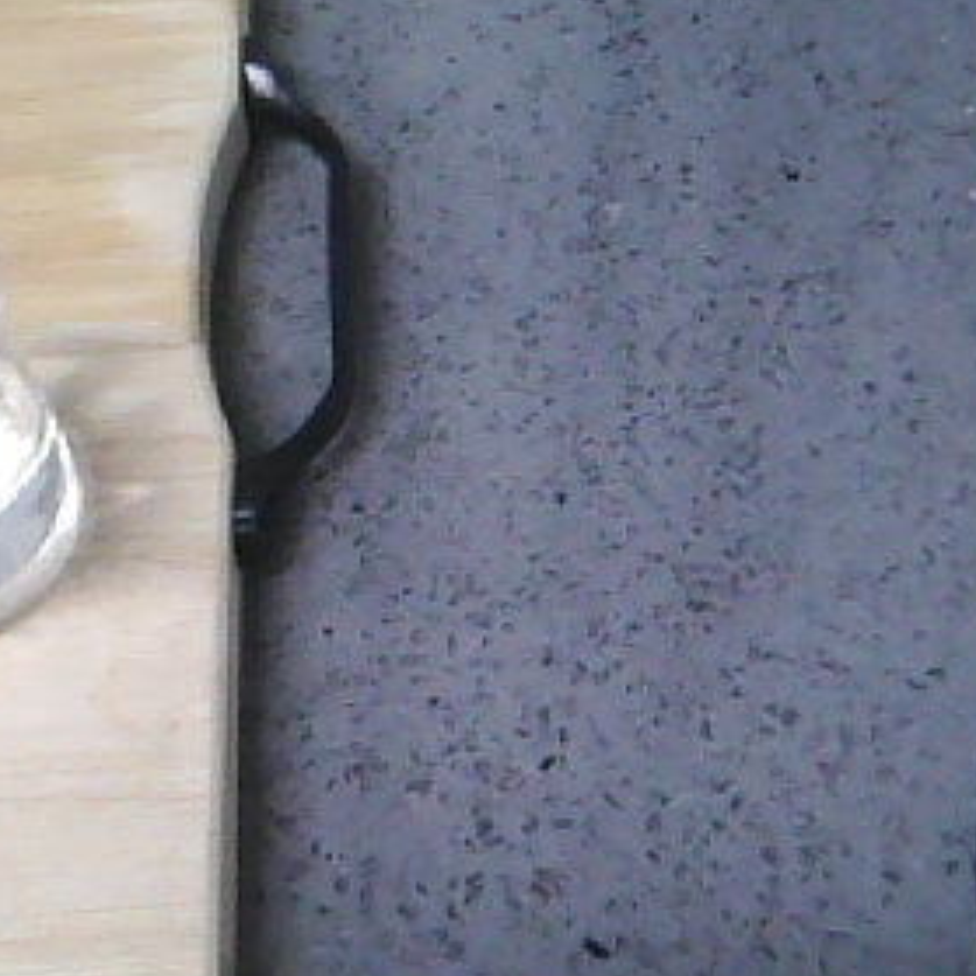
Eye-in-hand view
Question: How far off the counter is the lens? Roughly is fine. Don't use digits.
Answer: Twenty-six centimetres

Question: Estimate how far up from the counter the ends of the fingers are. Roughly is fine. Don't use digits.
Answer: Fifteen centimetres

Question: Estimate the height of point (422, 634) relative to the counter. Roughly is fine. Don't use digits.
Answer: Zero centimetres

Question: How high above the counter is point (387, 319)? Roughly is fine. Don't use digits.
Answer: Zero centimetres

